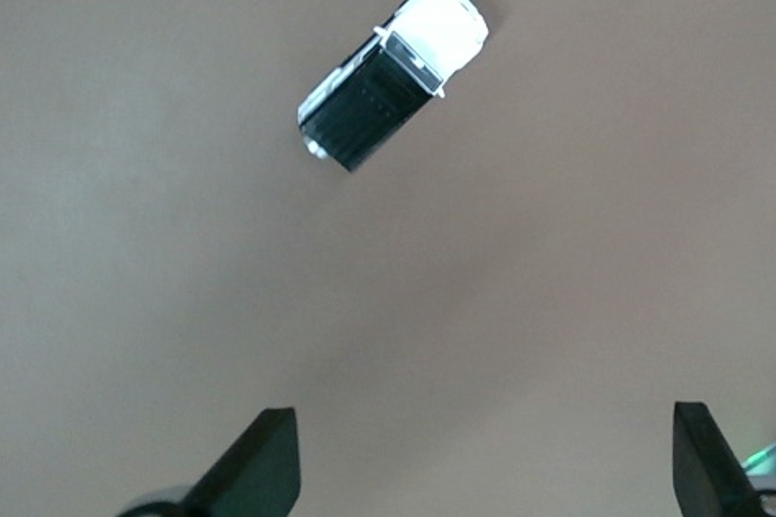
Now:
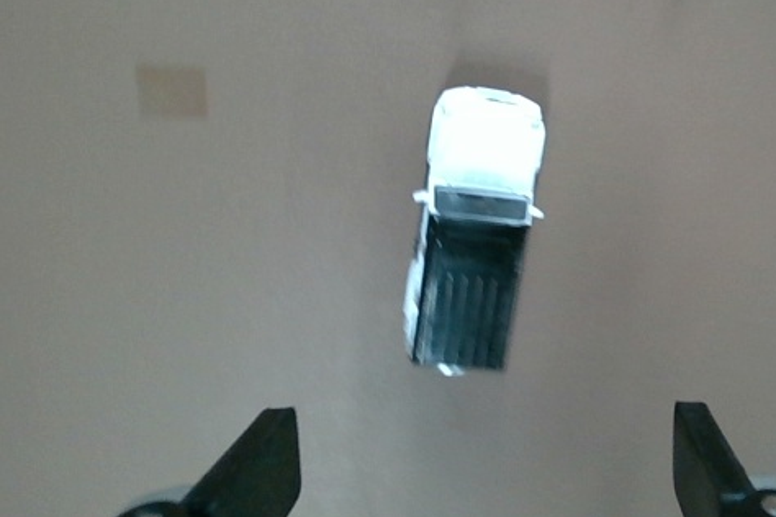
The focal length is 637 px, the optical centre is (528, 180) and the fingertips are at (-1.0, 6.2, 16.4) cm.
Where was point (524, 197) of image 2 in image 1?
[441, 79]
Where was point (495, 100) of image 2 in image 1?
[465, 8]
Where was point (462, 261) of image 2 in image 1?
[377, 87]
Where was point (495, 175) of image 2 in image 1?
[431, 52]
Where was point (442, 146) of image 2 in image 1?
[411, 12]
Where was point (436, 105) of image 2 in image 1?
out of view
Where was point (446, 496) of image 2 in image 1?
[239, 236]
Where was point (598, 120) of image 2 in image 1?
[516, 67]
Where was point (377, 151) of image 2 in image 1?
out of view
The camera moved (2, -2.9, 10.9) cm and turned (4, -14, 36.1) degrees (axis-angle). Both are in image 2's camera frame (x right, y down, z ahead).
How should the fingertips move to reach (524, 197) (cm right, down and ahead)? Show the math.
Same point in image 1: (441, 79)
Lens distortion: small
Without the rotation = (441, 79) rotated by (-4, 14, -36.1) degrees = (559, 145)
Disparity in y = 145 − 197 = -52 px
Pixels from centre = 145 − 180 = -35 px
Depth = (focal length × move down − pixels from centre × move ahead) / disparity = (637 × (-2.9) − (-35) × 10.9) / (-52) = (-1847.3 − (-381.5)) / (-52) = -1465.8 / (-52) = 28.2 cm
Right of the camera = (x − centre x) × depth / focal length = (524 − 528) × 28.2 / 637 = -0.2 cm
Down from the camera = (y − centre y) × depth / focal length = (197 − 180) × 28.2 / 637 = 0.8 cm
Offset = (right, down, depth) − fingertips = (-0.2, 0.8, 28.2) − (-1.0, 6.2, 16.4) = (0.8, -5.4, 11.8) cm
Between the fingers? no
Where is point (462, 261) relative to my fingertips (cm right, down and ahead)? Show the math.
Same point in image 1: (377, 87)
Lens distortion: small
Without the rotation = (377, 87) rotated by (-4, 14, -36.1) degrees = (515, 188)
Disparity in y = 188 − 261 = -73 px
Pixels from centre = 188 − 180 = 8 px
Depth = (focal length × move down − pixels from centre × move ahead) / disparity = (637 × (-2.9) − 8 × 10.9) / (-73) = (-1847.3 − 87.2) / (-73) = -1934.5 / (-73) = 26.5 cm
Right of the camera = (x − centre x) × depth / focal length = (462 − 528) × 26.5 / 637 = -2.7 cm
Down from the camera = (y − centre y) × depth / focal length = (261 − 180) × 26.5 / 637 = 3.4 cm
Offset = (right, down, depth) − fingertips = (-2.7, 3.4, 26.5) − (-1.0, 6.2, 16.4) = (-1.7, -2.8, 10.1) cm
Between the fingers? no
